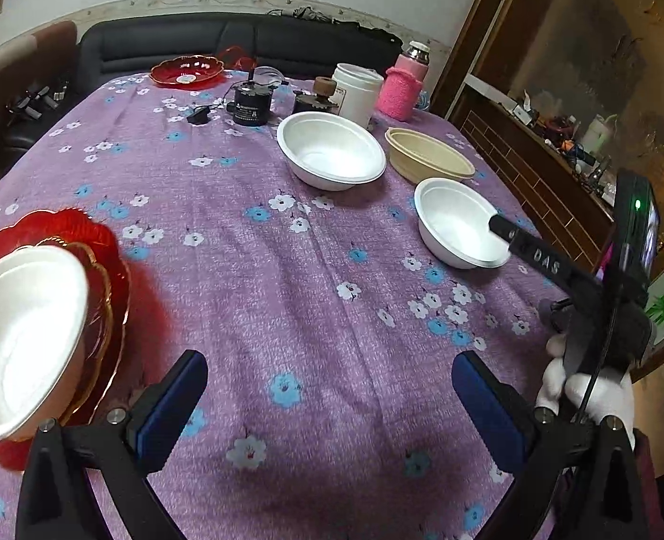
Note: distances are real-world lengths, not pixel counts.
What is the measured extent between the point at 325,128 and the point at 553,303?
40.6cm

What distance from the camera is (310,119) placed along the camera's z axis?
337 millimetres

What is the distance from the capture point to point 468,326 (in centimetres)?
26.6

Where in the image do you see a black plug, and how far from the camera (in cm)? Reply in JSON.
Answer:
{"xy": [198, 114], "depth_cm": 35.5}

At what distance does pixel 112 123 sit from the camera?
1.040ft

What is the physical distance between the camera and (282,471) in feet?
0.48

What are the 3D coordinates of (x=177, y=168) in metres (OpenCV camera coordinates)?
(-0.179, -0.117, 0.290)

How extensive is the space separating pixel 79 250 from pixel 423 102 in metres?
1.35

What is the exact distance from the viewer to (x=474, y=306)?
0.932 feet

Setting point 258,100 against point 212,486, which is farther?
point 258,100

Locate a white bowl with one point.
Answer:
[13,341]

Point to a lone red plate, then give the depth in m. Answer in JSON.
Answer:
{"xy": [186, 71], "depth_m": 0.481}

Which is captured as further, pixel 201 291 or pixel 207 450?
pixel 201 291

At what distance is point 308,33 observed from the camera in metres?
1.08

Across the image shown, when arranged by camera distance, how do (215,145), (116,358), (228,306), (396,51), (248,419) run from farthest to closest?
(396,51) > (215,145) > (228,306) > (248,419) > (116,358)

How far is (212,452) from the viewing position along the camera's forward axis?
0.469 feet

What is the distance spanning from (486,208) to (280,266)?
0.884 ft

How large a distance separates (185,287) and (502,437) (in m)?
0.22

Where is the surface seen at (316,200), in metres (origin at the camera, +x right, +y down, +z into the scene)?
(-0.017, -0.077, 0.317)

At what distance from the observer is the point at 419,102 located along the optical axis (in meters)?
1.10
